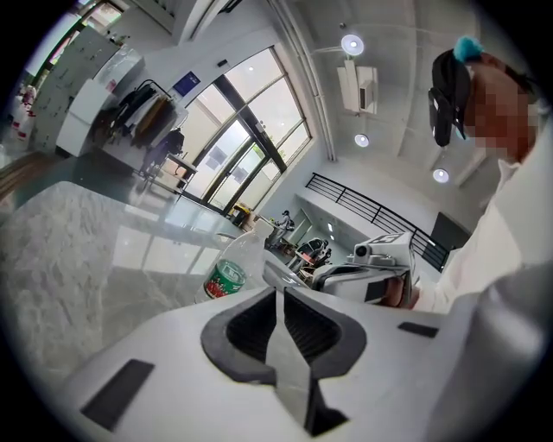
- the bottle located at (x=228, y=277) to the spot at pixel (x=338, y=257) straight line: 5.34 metres.
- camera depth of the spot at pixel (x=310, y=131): 4.10 metres.
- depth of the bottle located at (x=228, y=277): 0.20 metres.
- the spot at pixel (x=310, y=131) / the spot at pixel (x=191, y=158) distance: 3.98 metres.
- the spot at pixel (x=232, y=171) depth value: 3.27 metres.
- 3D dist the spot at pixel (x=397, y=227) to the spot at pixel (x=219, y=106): 5.37 metres.
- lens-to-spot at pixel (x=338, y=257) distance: 4.76 metres.
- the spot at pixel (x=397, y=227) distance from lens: 2.86 metres.
